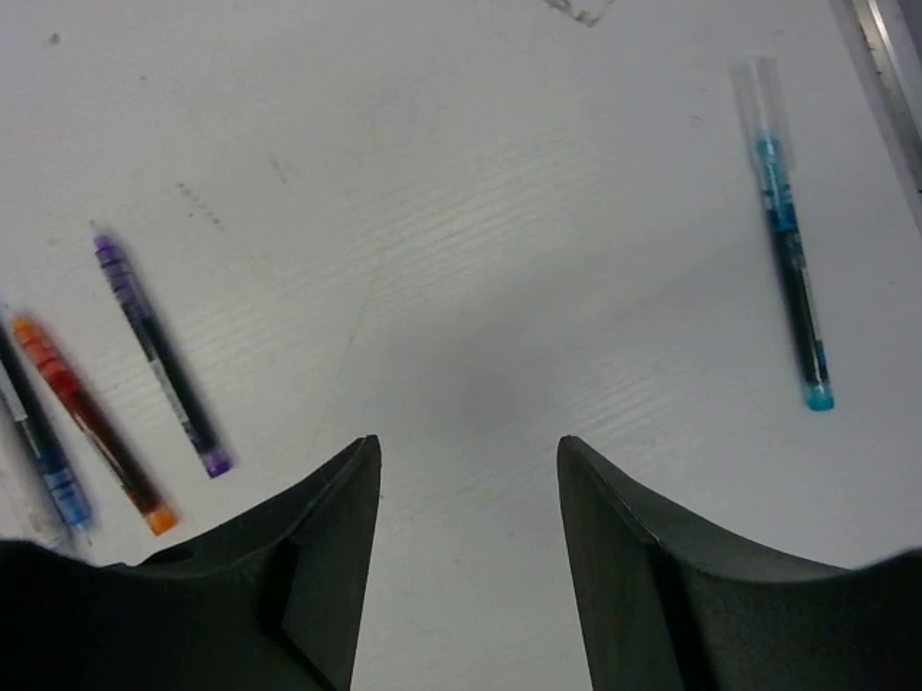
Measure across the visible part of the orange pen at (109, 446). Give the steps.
Actual span: about 11.5 cm
Opposite edges: (17, 317), (168, 529)
Span in pixels = sqrt((168 - 17)^2 + (529 - 317)^2) = 260 px
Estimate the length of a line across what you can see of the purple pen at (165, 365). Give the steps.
Actual span: about 12.2 cm
Opposite edges: (93, 225), (221, 473)
Span in pixels = sqrt((221 - 93)^2 + (473 - 225)^2) = 279 px
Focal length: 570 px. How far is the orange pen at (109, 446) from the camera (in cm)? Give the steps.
Distance from the camera = focal length * actual span / span in pixels = 570 * 11.5 / 260 = 25.2 cm
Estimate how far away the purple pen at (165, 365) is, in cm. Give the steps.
Distance from the camera = focal length * actual span / span in pixels = 570 * 12.2 / 279 = 24.9 cm
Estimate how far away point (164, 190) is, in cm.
24.0
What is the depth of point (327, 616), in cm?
9.5
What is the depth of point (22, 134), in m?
0.239
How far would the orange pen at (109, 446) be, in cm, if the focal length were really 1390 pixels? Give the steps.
Distance from the camera = focal length * actual span / span in pixels = 1390 * 11.5 / 260 = 61.5 cm
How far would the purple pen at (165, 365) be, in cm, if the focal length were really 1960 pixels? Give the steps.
Distance from the camera = focal length * actual span / span in pixels = 1960 * 12.2 / 279 = 85.7 cm
